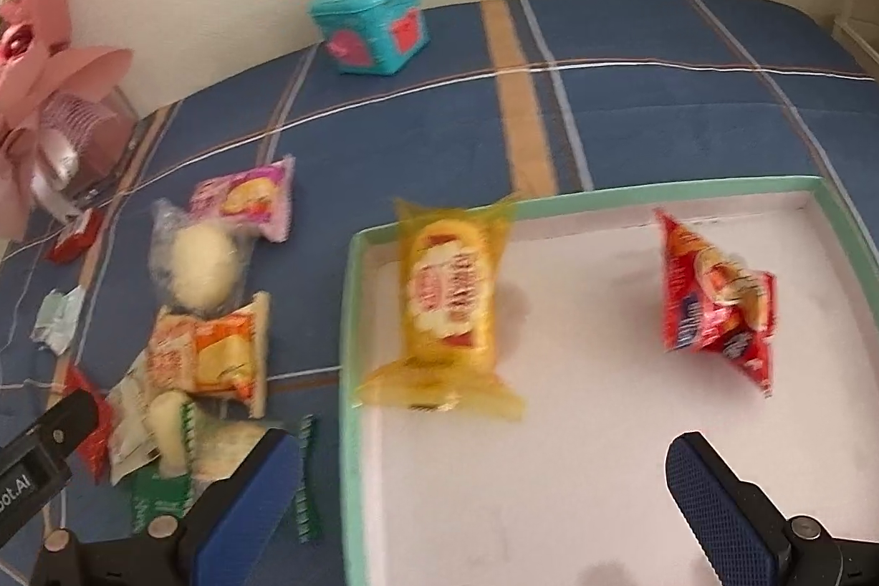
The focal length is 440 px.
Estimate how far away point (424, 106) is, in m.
0.317
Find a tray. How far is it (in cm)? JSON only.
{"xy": [529, 556], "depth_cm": 17.4}
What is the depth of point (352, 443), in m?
0.186
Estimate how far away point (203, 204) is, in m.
0.270
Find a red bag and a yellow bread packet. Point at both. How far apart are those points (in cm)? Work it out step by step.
Red bag: pixel (716, 304), depth: about 16.8 cm
Yellow bread packet: pixel (450, 249), depth: about 19.1 cm
Difference in the image plane: about 11.6 cm
Depth difference = 19.1 - 16.8 = 2.3 cm
Total distance = sqrt(difference in the image plane^2 + depth difference^2) = sqrt(11.6^2 + 2.3^2) = 11.8 cm
